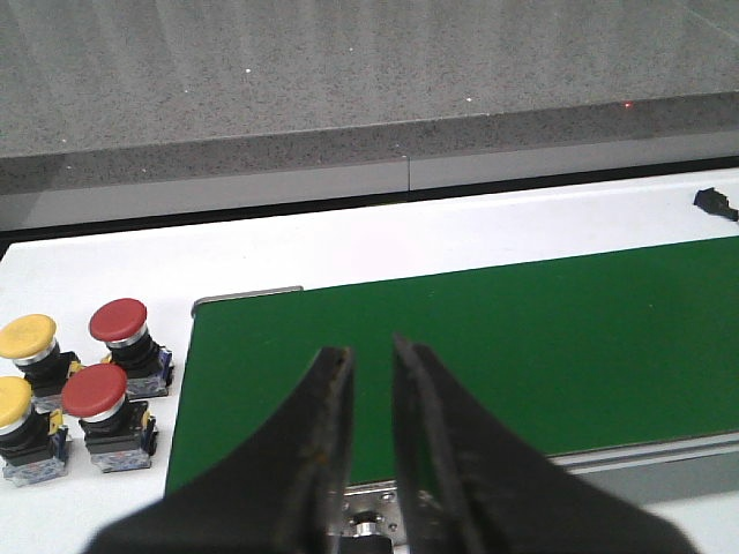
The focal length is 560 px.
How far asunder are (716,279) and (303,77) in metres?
0.435

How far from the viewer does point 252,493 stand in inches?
2.51

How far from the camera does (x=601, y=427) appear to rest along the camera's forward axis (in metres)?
0.313

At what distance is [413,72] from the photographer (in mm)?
610

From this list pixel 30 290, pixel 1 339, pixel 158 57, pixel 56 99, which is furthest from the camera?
pixel 158 57

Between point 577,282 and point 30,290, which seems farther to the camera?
point 30,290

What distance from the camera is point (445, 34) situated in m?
0.689

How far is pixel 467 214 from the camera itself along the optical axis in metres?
0.576

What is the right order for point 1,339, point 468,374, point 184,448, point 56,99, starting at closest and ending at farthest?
point 184,448, point 468,374, point 1,339, point 56,99

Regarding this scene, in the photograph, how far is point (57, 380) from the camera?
0.401m

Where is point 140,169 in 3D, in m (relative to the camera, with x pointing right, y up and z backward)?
(-0.220, 0.079, -0.544)

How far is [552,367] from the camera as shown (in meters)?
0.345

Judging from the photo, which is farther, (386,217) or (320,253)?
(386,217)

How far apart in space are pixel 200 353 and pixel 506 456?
325 millimetres

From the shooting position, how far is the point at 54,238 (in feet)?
1.932

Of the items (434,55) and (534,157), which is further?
(434,55)

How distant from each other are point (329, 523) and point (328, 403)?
0.017m

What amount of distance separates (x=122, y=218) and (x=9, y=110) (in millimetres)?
163

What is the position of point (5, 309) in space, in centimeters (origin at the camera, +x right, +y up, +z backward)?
(-32.5, -5.2, -50.8)

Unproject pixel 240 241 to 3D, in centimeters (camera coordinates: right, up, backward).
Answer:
(-12.9, 1.0, -56.3)

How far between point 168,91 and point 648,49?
1.705 feet

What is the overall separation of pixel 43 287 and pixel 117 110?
0.189 m

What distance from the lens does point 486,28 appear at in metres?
0.695
